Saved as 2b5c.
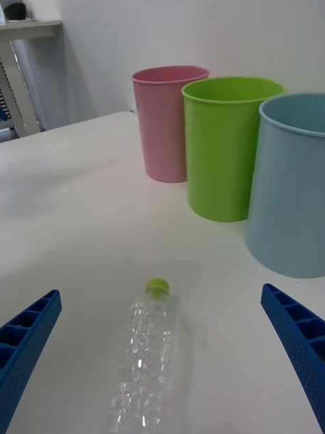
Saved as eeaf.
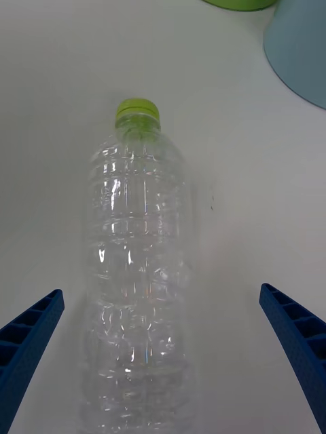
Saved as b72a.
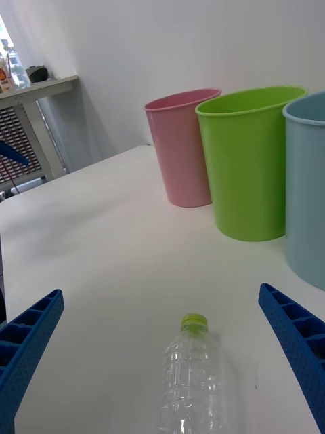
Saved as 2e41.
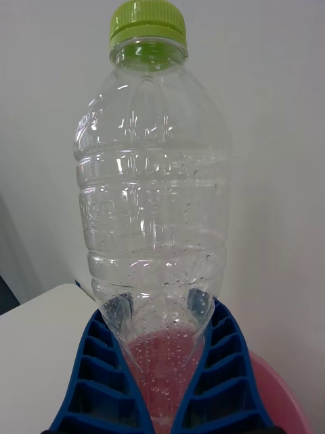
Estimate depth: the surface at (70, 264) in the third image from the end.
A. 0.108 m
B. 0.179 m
B.

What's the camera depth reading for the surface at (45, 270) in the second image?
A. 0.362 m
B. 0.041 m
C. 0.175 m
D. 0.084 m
C.

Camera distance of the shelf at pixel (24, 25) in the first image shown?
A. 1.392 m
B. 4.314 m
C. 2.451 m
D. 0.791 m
A.

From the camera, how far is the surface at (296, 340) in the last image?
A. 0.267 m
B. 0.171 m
A.

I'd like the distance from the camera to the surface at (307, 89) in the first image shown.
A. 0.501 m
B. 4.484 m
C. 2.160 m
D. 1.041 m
A.

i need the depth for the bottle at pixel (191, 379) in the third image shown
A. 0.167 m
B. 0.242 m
B.

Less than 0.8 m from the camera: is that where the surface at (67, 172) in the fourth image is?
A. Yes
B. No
A.

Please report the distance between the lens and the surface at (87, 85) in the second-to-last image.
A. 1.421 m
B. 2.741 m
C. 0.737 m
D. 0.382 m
A.

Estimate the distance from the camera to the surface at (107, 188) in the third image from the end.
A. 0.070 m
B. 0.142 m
B.

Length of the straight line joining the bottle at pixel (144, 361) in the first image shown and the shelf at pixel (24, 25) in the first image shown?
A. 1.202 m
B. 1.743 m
B.

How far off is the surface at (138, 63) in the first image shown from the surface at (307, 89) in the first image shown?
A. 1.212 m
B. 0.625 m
B.

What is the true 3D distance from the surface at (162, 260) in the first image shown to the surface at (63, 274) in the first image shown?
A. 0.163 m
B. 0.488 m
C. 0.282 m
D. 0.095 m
A.

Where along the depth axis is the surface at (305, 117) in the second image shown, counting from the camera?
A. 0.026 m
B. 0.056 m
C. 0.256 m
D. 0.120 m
C.

